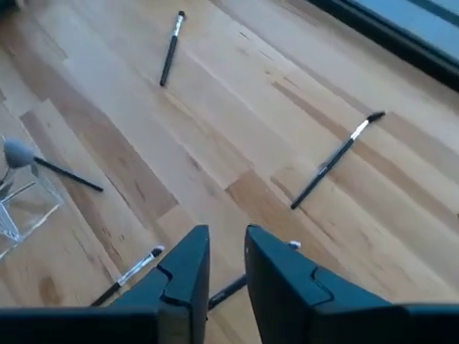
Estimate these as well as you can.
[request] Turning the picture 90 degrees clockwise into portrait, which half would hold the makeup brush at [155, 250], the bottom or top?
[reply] Top.
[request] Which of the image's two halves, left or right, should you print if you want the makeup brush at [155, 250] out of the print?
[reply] Right.
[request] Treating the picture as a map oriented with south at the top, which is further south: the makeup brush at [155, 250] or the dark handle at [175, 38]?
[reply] The dark handle.
